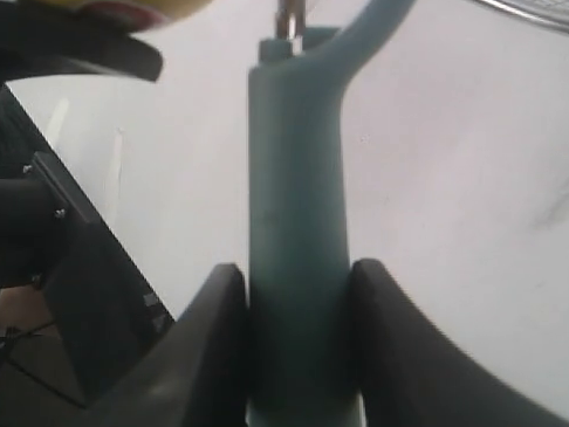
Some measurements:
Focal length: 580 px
1. i need the depth for the peeler seen at x=299, y=262
Answer in millimeters.
104
2. For the log: distance between the peeler seen at x=299, y=262 and the surface at x=495, y=33 (millimeters)?
216
3. Would you say the surface at x=334, y=209 or the surface at x=230, y=158 is farther from the camera?
surface at x=230, y=158
4. Judging by depth only, is the surface at x=495, y=33 nearer to the viewer than the surface at x=115, y=89?
Yes
5. Tell which is farther away: the surface at x=375, y=282 or the surface at x=217, y=132.
surface at x=217, y=132
